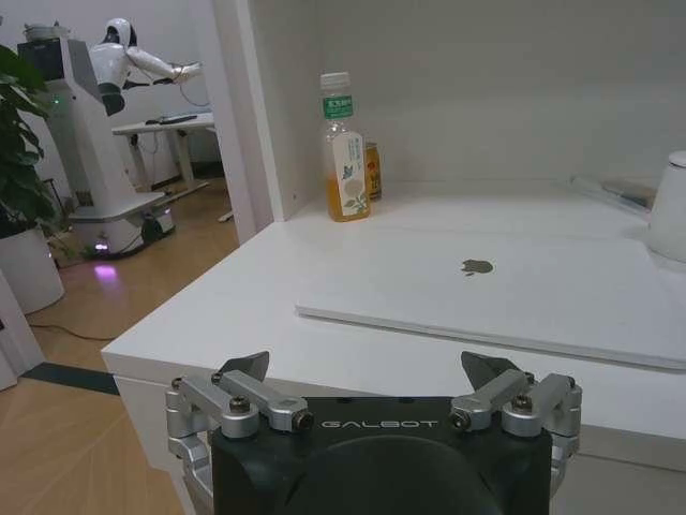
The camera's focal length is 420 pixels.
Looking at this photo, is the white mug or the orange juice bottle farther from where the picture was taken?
The orange juice bottle is deeper.
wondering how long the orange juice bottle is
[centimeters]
I'd put the orange juice bottle at 20.0 cm.
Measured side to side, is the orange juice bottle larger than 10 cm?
nope
